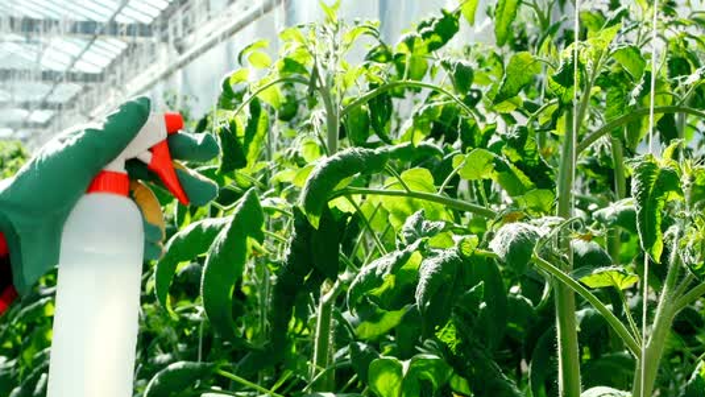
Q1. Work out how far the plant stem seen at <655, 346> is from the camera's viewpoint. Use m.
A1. Roughly 1.55 meters

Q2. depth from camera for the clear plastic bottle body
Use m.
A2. Roughly 1.07 meters

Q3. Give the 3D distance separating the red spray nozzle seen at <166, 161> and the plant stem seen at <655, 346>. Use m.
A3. Roughly 0.60 meters

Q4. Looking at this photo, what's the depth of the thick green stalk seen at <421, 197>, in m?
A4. Roughly 1.67 meters

